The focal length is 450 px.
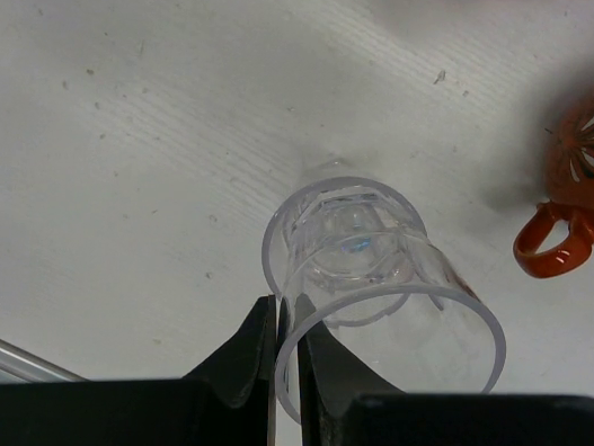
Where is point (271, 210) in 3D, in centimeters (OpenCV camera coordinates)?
(-1.4, -0.7, 23.9)

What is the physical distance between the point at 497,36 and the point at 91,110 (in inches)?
7.78

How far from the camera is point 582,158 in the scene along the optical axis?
17.8cm

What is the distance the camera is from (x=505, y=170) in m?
0.225

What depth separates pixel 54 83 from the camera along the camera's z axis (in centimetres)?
22.1

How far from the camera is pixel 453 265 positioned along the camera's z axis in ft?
0.798

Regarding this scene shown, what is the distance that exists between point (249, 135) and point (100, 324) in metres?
0.152

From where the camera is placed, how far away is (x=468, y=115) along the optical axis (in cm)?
21.6

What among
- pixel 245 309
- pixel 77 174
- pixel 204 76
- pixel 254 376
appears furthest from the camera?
pixel 245 309

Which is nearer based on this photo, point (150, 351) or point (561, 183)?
point (561, 183)

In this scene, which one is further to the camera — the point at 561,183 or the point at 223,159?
the point at 223,159

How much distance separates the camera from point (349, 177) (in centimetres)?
23.0

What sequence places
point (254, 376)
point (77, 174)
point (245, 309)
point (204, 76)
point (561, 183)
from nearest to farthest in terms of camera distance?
point (254, 376)
point (561, 183)
point (204, 76)
point (77, 174)
point (245, 309)

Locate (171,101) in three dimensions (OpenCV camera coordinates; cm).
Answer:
(-6.2, -6.0, 22.1)

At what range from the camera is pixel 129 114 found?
22.4 centimetres

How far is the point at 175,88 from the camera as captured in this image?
0.219m

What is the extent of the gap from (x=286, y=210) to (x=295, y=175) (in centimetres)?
1.9

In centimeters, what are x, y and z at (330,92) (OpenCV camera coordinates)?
(1.6, -6.2, 21.6)

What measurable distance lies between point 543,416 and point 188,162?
0.218 m

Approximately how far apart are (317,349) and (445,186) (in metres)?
0.159

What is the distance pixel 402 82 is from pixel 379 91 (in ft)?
0.038

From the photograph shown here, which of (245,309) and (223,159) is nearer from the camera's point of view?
(223,159)

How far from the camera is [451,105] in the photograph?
21.5 centimetres
